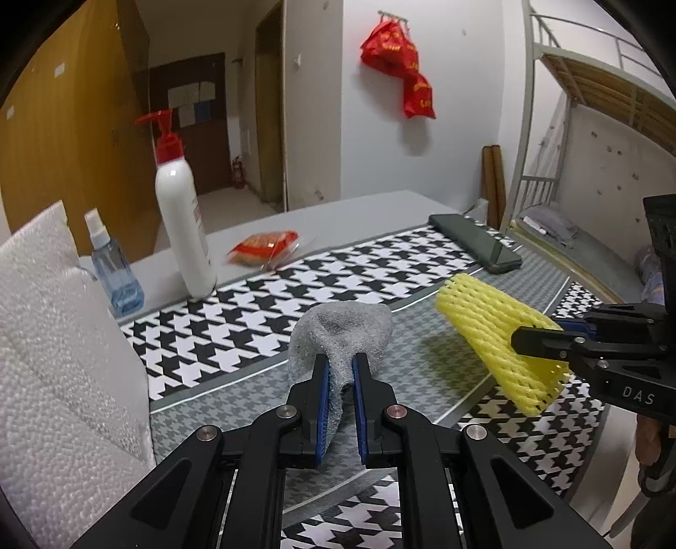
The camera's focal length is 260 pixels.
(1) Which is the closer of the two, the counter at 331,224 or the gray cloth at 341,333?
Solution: Pretty sure it's the gray cloth.
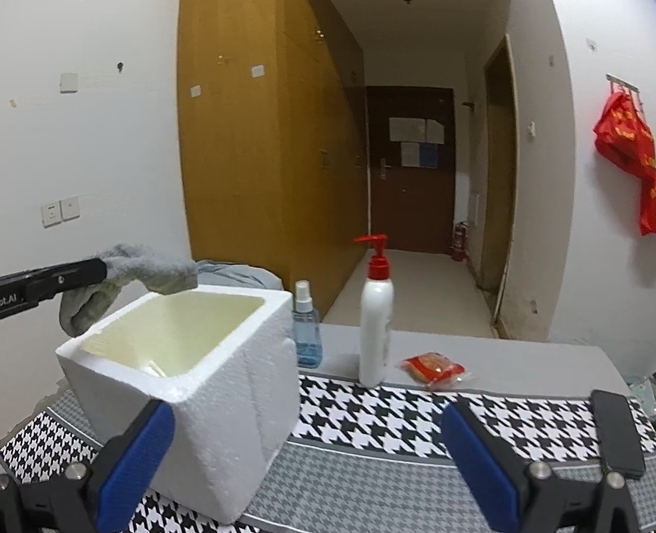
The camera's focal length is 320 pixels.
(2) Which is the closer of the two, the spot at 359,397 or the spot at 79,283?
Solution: Pretty sure it's the spot at 79,283.
